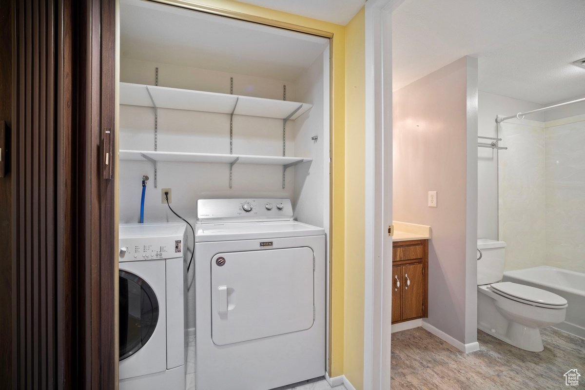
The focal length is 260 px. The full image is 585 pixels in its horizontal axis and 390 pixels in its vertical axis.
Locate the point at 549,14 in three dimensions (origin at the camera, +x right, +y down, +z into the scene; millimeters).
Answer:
(1556, -1095, 1590)

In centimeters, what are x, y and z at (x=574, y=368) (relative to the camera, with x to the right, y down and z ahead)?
(195, 120, 181)

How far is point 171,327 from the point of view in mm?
1390

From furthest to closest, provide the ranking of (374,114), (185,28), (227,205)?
(227,205) > (185,28) > (374,114)

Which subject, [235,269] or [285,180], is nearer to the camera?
[235,269]

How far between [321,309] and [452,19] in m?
1.99

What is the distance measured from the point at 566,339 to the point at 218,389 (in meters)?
2.85

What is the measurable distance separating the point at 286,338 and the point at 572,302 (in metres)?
2.61

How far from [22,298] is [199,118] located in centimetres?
167

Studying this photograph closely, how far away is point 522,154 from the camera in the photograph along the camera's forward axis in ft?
9.36

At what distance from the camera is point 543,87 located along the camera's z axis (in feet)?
8.59

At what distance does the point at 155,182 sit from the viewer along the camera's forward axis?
6.69ft

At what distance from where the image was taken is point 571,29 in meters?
1.74

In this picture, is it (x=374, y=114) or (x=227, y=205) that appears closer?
(x=374, y=114)

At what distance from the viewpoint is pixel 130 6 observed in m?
1.41

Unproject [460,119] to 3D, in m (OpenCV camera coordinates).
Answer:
(1.32, -0.59, 2.07)

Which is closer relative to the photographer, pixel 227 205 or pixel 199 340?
pixel 199 340

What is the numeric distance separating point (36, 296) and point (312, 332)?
1323mm

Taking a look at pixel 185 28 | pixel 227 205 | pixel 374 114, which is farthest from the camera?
pixel 227 205

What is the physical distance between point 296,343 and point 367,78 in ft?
5.16

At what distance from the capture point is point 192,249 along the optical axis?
2.17 metres

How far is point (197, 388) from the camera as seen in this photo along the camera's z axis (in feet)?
4.56

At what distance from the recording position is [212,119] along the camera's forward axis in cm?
220
